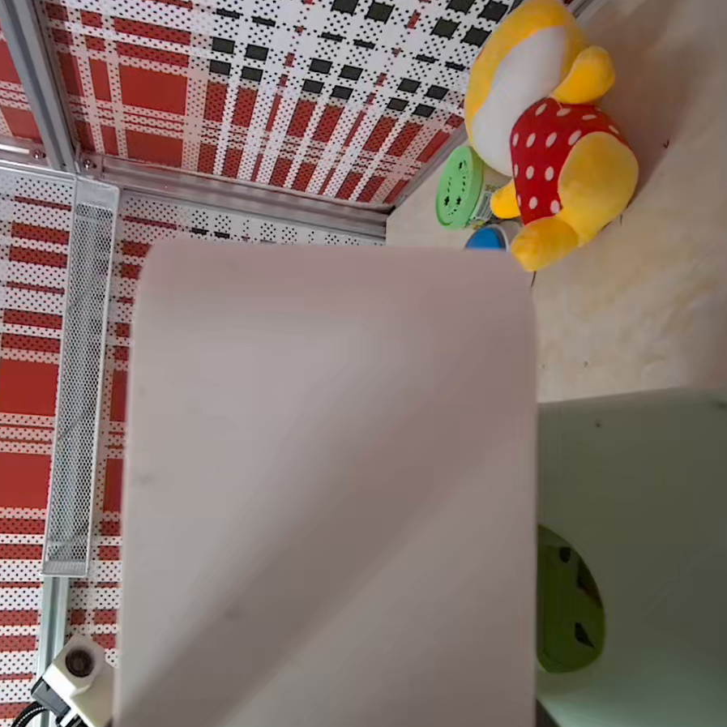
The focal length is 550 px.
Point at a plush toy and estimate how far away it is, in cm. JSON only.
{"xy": [544, 138], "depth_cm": 37.0}
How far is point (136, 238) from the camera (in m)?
0.776
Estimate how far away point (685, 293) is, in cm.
32.9
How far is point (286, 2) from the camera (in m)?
0.498
